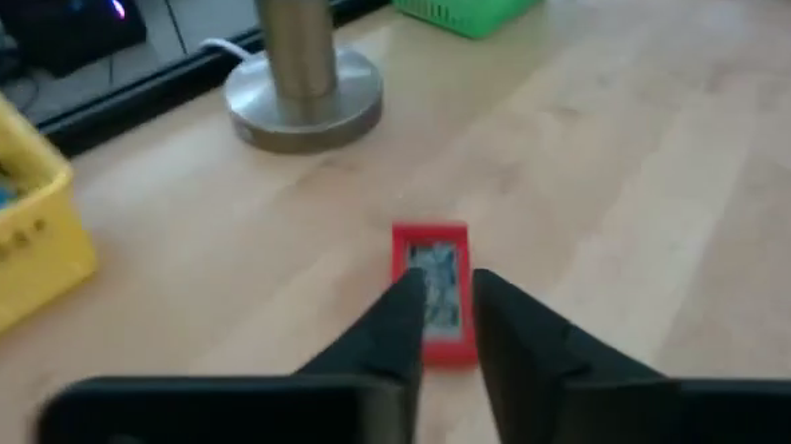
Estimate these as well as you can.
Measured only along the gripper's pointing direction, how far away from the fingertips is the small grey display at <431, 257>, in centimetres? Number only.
7.3
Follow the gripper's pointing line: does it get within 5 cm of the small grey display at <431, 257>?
Yes.
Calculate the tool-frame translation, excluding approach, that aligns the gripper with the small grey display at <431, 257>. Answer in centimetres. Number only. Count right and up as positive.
0.1, -2.9
